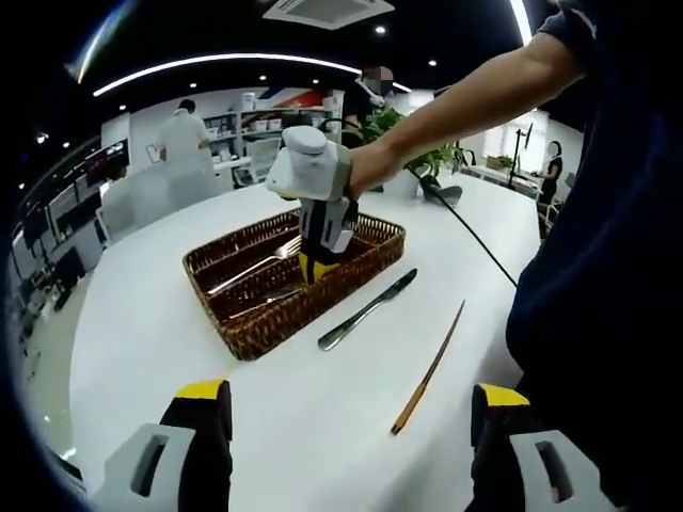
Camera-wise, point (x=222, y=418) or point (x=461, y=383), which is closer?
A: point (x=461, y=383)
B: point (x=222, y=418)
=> B
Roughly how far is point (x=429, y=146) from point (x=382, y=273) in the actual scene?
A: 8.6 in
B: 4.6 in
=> A
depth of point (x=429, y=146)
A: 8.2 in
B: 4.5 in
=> A
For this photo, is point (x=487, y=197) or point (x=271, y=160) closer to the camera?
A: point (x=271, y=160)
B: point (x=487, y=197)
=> B
